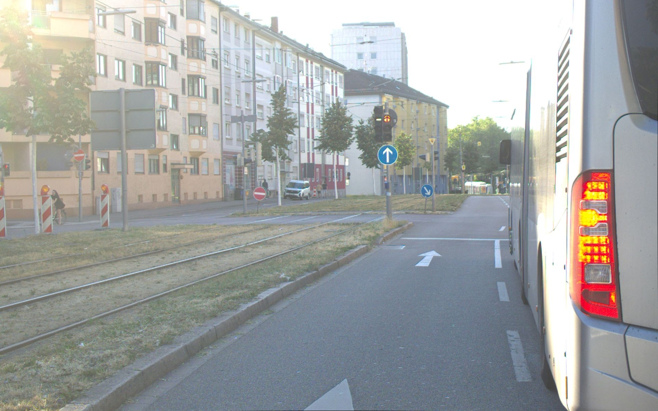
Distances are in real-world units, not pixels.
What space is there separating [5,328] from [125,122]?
23.7 m

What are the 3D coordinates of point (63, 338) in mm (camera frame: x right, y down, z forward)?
(-2515, 1300, 11213)

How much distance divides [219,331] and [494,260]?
13.2 metres

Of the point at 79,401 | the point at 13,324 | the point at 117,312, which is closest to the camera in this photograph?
the point at 79,401

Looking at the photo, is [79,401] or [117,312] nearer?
[79,401]

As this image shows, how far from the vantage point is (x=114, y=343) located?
10.4 metres

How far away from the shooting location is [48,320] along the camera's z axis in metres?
13.0

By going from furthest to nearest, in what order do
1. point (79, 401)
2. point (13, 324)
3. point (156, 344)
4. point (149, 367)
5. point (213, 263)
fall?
point (213, 263) > point (13, 324) > point (156, 344) > point (149, 367) > point (79, 401)

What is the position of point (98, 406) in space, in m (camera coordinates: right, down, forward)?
(-1.44, 1.28, 7.39)

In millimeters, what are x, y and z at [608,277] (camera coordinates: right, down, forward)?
(1252, 339, 5211)

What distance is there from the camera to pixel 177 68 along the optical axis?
79.5 metres

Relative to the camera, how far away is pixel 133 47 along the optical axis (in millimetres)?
70550

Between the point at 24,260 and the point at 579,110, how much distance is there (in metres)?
18.8

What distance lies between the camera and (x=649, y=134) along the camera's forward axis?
202 inches

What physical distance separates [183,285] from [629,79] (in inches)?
487

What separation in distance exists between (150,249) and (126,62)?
143ft

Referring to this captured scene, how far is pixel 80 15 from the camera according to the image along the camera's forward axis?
6189 centimetres

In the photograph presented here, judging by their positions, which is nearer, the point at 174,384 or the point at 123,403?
the point at 123,403

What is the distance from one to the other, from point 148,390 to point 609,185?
14.0 ft

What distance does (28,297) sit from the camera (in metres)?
15.7

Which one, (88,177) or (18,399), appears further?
(88,177)

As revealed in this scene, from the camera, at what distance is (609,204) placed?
5219mm

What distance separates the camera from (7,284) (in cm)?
1784
